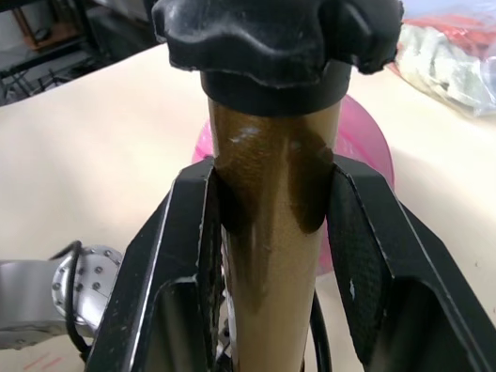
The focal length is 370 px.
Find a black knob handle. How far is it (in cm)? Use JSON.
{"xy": [280, 19], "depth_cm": 5.8}
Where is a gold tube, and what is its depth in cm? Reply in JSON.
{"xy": [273, 162], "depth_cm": 7.4}
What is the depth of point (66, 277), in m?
0.272
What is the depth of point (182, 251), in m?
0.061
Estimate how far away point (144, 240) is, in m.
0.065
